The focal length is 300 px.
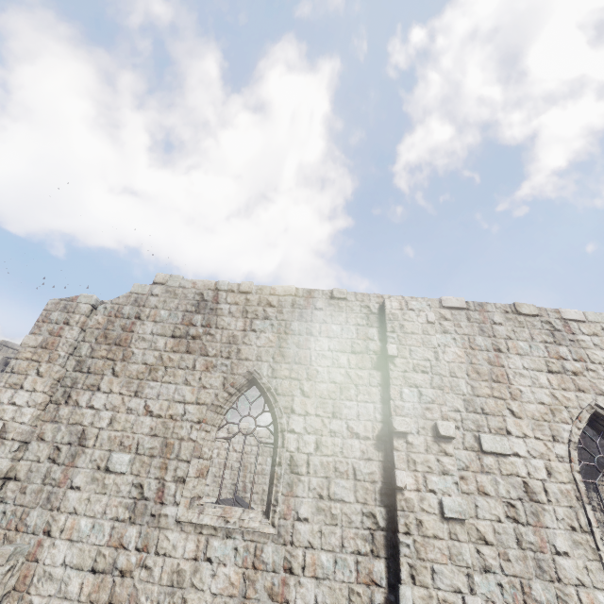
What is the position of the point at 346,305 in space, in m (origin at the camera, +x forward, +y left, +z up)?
(8.84, -1.31, -0.10)

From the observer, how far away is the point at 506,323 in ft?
27.6

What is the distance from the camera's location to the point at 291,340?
8.27m

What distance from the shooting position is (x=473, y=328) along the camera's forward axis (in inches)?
328

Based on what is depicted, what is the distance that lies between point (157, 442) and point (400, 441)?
5578mm

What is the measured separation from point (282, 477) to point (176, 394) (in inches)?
129

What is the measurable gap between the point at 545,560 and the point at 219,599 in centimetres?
621

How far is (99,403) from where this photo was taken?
752cm

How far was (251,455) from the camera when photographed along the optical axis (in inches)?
614

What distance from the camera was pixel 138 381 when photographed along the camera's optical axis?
25.6 ft

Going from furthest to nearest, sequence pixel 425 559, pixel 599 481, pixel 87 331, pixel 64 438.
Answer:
pixel 599 481, pixel 87 331, pixel 64 438, pixel 425 559

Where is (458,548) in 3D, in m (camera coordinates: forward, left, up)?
(5.61, -2.90, -4.58)

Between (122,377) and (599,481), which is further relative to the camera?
(599,481)

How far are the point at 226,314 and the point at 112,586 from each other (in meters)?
6.07

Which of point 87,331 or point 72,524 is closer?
point 72,524

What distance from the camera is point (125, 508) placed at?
6.41 meters

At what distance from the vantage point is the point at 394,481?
6.25 meters

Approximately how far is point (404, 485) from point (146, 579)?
5.31 m

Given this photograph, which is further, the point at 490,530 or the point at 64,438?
the point at 64,438

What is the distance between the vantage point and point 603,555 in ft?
18.9

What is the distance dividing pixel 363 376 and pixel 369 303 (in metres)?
2.24

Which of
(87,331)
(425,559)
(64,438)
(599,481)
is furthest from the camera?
(599,481)

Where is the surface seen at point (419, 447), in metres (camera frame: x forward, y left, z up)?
(6.55, -2.55, -3.16)
